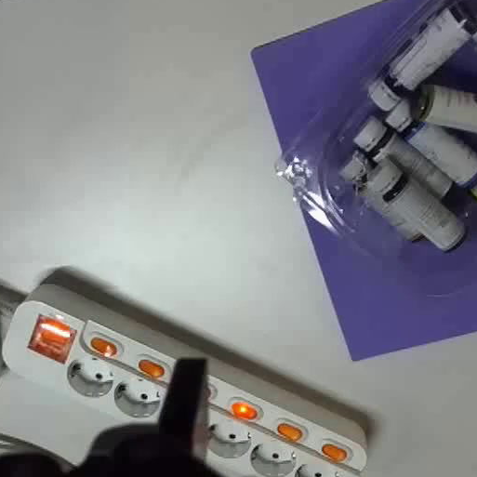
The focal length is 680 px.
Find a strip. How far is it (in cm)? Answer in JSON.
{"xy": [263, 398], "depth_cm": 56.4}
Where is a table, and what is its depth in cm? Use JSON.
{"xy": [189, 243], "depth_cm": 54.6}
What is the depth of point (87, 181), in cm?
53.3
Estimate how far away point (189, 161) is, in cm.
51.8
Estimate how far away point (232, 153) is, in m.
0.513
